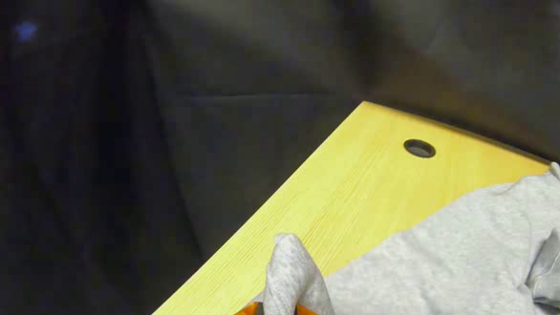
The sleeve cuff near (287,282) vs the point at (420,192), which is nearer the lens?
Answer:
the sleeve cuff near (287,282)
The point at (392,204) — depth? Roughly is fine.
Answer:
approximately 0.34 m
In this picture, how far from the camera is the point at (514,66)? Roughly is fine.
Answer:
approximately 0.38 m
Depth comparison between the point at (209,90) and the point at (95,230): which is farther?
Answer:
the point at (209,90)
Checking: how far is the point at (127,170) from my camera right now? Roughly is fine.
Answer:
approximately 0.55 m
